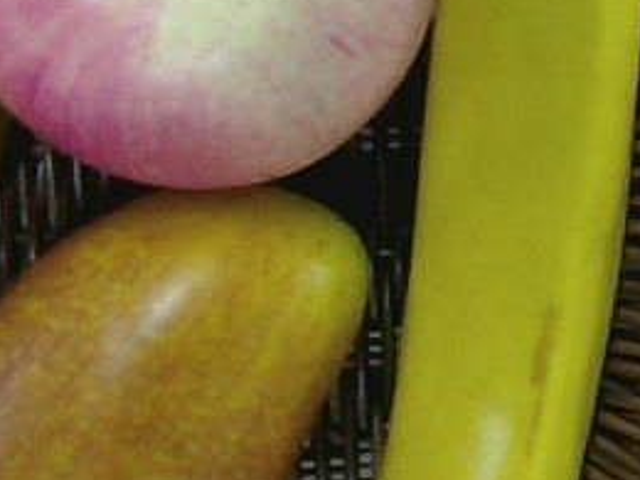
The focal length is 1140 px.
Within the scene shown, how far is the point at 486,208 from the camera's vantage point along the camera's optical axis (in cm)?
18.8

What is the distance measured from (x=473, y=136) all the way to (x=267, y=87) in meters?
0.04

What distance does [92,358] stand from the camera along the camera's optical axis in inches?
7.43

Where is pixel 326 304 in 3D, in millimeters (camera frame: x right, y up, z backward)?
(1, -11, -199)

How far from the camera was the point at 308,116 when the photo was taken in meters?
0.18

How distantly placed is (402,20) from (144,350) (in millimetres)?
66

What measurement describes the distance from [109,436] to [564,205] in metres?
0.08

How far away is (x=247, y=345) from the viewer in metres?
0.19

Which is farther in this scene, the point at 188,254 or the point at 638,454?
the point at 638,454

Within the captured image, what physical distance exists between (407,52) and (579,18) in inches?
1.18

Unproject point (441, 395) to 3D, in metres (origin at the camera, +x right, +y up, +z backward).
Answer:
(0.021, -0.026, -0.194)

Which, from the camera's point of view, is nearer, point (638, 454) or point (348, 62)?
point (348, 62)

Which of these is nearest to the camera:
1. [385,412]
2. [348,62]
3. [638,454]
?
[348,62]

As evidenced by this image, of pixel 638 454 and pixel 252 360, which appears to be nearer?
pixel 252 360

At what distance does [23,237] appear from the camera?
24.5cm

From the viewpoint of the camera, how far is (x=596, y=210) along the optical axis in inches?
7.27

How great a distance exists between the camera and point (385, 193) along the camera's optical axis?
0.24 metres

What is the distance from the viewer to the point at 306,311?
19.7cm

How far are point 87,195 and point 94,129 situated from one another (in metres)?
0.07

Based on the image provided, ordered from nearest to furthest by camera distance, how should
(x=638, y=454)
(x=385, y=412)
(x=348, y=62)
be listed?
(x=348, y=62) → (x=638, y=454) → (x=385, y=412)

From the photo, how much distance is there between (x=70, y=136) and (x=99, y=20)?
2.0 centimetres

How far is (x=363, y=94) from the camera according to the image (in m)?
0.19

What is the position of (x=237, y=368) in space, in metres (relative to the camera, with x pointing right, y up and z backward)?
(-0.013, -0.020, -0.193)
